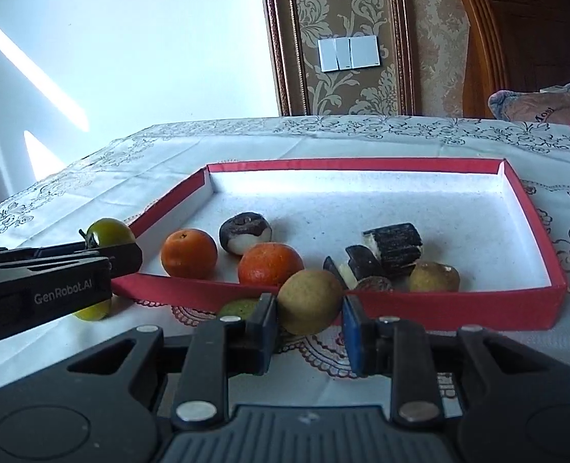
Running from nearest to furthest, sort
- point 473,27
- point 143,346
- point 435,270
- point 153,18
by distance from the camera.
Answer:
point 143,346
point 435,270
point 153,18
point 473,27

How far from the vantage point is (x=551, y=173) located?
1.142ft

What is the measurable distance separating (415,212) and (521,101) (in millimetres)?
902

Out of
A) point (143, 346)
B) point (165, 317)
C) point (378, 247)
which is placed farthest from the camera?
point (165, 317)

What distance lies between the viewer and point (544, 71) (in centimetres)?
103.4

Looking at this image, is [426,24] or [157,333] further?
[426,24]

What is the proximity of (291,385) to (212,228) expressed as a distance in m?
0.20

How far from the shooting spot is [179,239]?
278mm

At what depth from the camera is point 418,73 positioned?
1072 mm

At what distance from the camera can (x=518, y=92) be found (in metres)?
1.00

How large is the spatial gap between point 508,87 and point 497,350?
123.9 centimetres

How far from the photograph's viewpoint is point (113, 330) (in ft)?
0.81

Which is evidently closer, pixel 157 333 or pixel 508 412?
pixel 508 412

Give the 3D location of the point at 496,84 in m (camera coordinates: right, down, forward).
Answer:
(0.660, -0.456, 0.990)

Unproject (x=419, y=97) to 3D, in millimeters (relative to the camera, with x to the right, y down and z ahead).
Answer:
(428, -426, 1105)

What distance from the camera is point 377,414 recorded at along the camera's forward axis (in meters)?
0.06

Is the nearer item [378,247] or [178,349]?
[178,349]

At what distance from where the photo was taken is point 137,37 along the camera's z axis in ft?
2.82

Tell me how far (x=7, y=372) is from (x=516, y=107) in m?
1.21

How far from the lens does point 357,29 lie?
925 millimetres

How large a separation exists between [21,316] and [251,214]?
22.4cm

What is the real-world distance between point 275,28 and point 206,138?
42.6cm

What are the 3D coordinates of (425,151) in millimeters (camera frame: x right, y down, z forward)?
(176, -100, 448)
